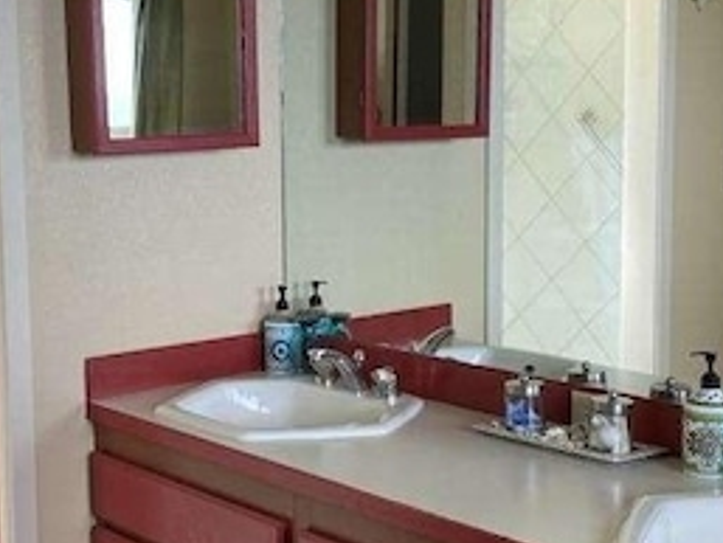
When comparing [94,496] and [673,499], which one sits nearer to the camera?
[673,499]

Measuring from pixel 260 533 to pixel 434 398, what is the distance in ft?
1.85

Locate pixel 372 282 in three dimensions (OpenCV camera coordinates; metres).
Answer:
(0.02, 0.02, 3.12)

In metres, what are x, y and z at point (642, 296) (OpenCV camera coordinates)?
(0.50, 0.05, 2.56)

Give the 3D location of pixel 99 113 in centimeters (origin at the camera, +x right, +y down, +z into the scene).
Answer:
(-52, -32, 280)

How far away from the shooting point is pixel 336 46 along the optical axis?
313cm

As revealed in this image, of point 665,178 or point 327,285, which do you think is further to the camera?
point 327,285

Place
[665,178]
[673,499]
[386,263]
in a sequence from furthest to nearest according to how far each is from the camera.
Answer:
1. [386,263]
2. [665,178]
3. [673,499]

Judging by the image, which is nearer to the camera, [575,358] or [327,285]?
[575,358]

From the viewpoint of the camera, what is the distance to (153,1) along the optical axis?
9.53ft

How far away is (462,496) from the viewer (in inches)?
86.6

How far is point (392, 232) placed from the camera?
3.09m

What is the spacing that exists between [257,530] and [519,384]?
0.55 metres

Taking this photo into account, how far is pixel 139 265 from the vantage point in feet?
9.72

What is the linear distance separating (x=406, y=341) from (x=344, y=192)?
0.37 m

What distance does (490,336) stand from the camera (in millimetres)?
2872

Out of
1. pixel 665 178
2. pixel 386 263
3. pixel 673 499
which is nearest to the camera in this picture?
pixel 673 499

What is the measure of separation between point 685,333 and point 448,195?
0.70 metres

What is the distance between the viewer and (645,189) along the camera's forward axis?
2.59m

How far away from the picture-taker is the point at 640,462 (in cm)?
237

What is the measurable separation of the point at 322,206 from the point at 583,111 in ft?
2.28

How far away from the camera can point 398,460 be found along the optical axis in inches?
95.2

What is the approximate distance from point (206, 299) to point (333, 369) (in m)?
0.33
